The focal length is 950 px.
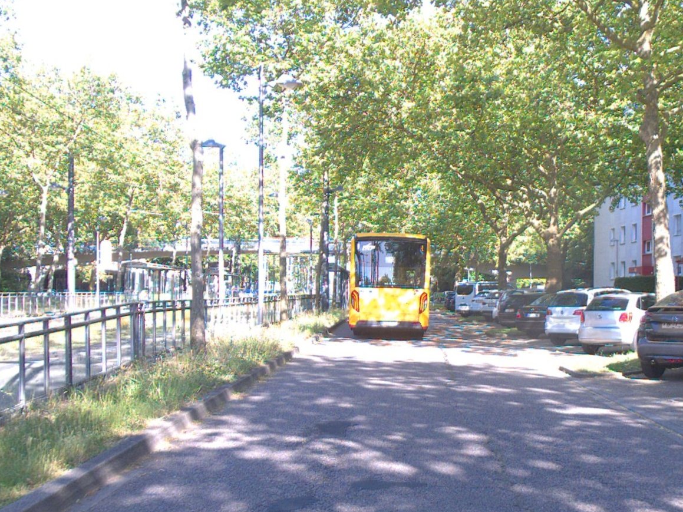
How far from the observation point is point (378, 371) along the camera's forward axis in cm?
1767

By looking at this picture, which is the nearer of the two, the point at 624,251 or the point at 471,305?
the point at 471,305

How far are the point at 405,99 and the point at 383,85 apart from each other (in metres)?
3.97

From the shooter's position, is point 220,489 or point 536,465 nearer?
point 220,489

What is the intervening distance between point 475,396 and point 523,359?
8.09 meters

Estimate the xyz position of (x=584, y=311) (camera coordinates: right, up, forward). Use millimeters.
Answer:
(6031, -1306, 23281)

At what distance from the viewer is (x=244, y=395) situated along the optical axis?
13479 mm

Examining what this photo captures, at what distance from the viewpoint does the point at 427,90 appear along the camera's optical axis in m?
30.1

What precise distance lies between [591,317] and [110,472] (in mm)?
17303

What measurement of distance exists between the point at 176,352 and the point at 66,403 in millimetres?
3726

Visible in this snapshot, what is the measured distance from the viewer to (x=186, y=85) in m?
16.8

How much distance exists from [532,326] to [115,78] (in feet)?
69.4

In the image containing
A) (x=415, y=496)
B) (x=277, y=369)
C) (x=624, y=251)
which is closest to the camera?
(x=415, y=496)

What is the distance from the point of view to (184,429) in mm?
10183

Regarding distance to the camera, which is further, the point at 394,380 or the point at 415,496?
the point at 394,380

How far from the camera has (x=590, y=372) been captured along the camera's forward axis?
1701 cm

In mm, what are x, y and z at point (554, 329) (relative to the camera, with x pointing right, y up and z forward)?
(6062, -1973, 26687)

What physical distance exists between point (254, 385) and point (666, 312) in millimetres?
7050

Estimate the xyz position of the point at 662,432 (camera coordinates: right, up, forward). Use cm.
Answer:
(354, -186, 1024)

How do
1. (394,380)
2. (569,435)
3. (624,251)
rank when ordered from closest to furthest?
(569,435) < (394,380) < (624,251)

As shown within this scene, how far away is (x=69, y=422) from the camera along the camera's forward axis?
903 centimetres

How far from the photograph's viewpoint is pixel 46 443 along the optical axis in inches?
306

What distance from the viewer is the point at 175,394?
11.1 m
